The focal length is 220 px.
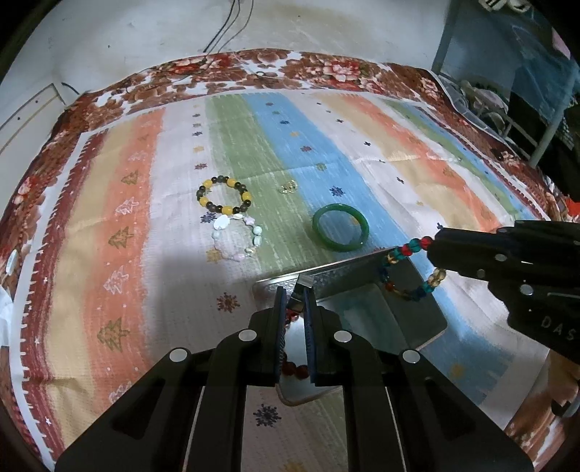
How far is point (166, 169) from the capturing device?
12.74 inches

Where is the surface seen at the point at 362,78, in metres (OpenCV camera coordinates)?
(0.306, -0.719, 0.770)

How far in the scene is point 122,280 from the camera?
201mm

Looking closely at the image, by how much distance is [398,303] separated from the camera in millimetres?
200

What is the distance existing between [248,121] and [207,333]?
0.43 meters

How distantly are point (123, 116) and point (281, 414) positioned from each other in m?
0.80

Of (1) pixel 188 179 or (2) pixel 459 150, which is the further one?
(2) pixel 459 150

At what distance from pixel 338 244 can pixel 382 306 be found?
0.302 ft

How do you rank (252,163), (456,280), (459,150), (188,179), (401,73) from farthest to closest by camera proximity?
(401,73) → (459,150) → (252,163) → (188,179) → (456,280)

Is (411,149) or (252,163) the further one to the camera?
(411,149)

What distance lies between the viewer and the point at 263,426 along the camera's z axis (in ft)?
0.46

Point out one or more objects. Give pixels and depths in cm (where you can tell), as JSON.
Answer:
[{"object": "pale shell bracelet", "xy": [237, 237]}, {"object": "floral bedspread", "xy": [254, 69], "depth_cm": 68.0}, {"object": "striped cloth", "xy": [363, 153], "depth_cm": 40.6}, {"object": "shiny metal tray", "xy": [417, 312], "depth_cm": 17.6}, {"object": "multicoloured bead bracelet", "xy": [406, 271]}, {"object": "green bangle", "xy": [341, 227]}]

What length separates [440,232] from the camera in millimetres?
120

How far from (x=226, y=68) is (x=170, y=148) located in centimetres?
59.1

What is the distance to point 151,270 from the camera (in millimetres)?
216

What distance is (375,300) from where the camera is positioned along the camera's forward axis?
219 mm

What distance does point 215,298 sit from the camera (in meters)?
0.21

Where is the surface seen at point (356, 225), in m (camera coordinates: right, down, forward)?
(0.085, -0.019, 0.294)
